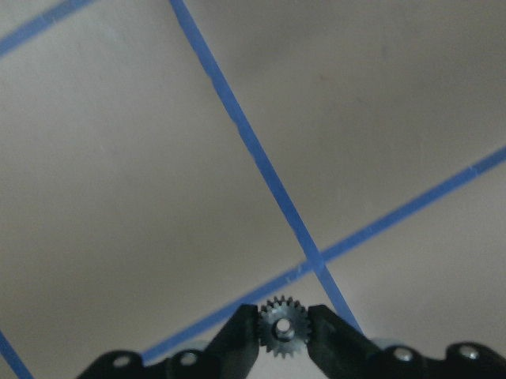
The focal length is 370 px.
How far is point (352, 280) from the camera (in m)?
0.28
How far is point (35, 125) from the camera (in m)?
0.26
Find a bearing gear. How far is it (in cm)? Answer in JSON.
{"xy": [283, 321], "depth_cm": 14.1}
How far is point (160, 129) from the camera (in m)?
0.27
